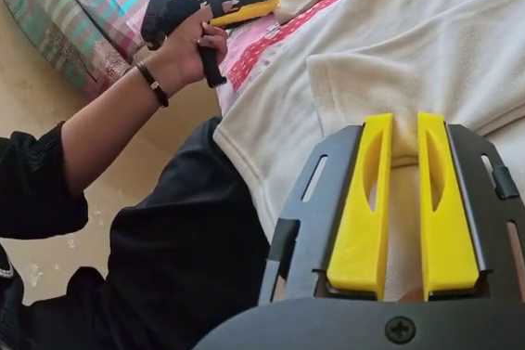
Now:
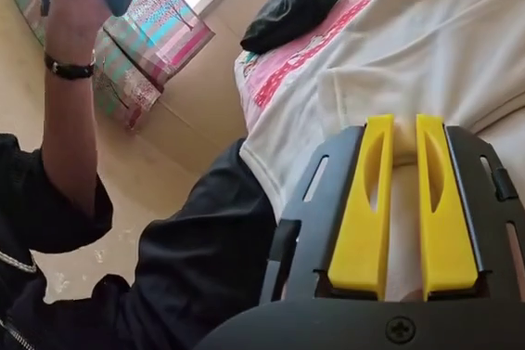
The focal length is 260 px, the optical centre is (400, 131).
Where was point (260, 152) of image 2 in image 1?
[237, 138]
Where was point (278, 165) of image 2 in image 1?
[260, 154]
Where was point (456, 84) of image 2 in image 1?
[459, 81]
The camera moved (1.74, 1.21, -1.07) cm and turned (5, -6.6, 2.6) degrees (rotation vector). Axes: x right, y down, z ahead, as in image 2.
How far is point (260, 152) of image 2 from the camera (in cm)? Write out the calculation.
In image 1: (237, 138)
Lens distortion: too large to triangulate
Estimated depth ≈ 27.1 cm
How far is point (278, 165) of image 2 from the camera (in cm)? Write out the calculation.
In image 1: (260, 154)
Lens distortion: too large to triangulate
Estimated depth ≈ 24.3 cm
